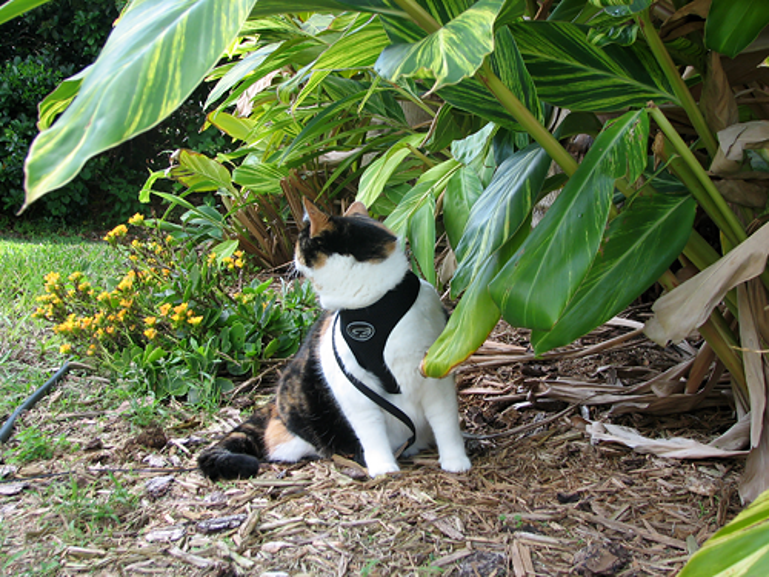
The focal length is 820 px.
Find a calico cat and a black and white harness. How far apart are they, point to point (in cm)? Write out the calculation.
Calico cat: at (352, 360), depth ≈ 116.8 cm
Black and white harness: at (374, 340), depth ≈ 113.9 cm
Offset in the image plane ≈ 4.4 cm
Depth offset = 116.8 - 113.9 = 2.9 cm
Total distance = √(offset in the image plane² + depth offset²) = √(4.4² + 2.9²) = 5.3 cm
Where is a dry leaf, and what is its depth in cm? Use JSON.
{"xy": [657, 443], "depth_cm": 105.8}
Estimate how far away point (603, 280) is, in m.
0.92
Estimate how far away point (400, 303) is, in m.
1.15
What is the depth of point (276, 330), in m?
1.69
